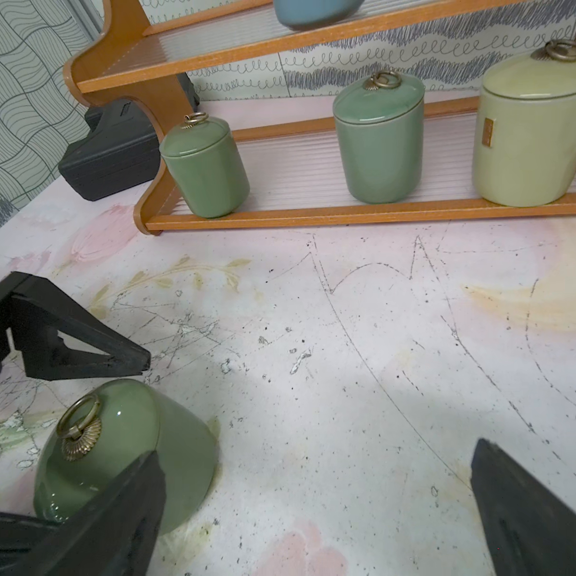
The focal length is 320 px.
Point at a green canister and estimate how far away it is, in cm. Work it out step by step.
Pixel: (379, 104)
Edges: (337, 135), (422, 138)
Apparent size = √((422 − 337)² + (138 − 135)²) = 85 px
Physical size ≈ 7.6 cm
Distance from the camera = focal length × physical size / apparent size = 320 × 7.6 / 85 = 28.6 cm
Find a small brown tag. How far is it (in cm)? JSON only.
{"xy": [488, 121], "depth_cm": 24.7}
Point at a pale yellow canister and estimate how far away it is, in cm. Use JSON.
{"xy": [542, 92], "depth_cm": 21.6}
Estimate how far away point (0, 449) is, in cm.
28.6
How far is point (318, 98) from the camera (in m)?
0.529
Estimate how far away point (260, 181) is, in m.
0.416
